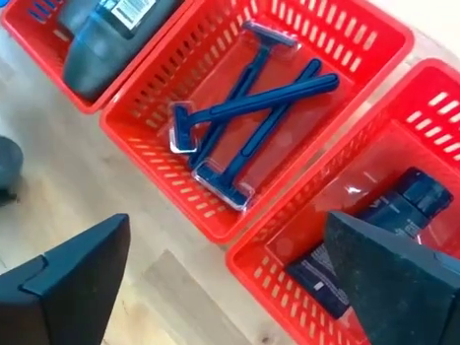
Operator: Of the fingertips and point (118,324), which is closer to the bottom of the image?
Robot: point (118,324)
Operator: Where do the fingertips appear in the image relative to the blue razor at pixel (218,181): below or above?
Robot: below
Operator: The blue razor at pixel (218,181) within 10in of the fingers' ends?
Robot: yep
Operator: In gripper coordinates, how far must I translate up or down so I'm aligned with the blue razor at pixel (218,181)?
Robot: 1.2in down
